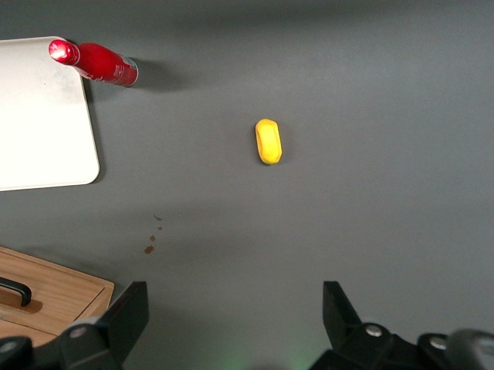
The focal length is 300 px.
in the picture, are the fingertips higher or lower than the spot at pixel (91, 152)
In the picture, the fingertips appear lower than the spot at pixel (91, 152).
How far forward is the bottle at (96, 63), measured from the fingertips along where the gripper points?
11.0 inches.
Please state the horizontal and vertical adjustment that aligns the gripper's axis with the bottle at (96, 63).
Move the gripper 8.1 inches left and 7.4 inches up.
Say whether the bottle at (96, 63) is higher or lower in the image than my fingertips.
In the image, the bottle at (96, 63) appears higher than the fingertips.
